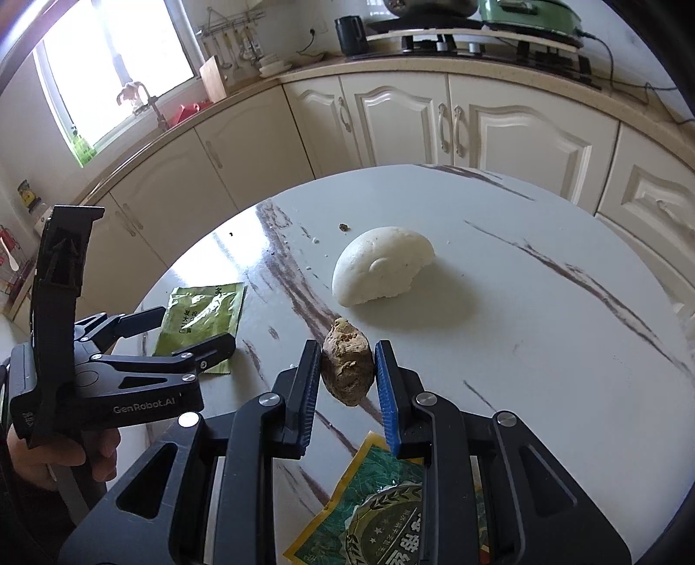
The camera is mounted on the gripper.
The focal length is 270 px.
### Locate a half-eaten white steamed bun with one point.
(382, 265)

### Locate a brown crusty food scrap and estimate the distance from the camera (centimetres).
(348, 370), 11 centimeters

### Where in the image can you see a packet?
(200, 313)

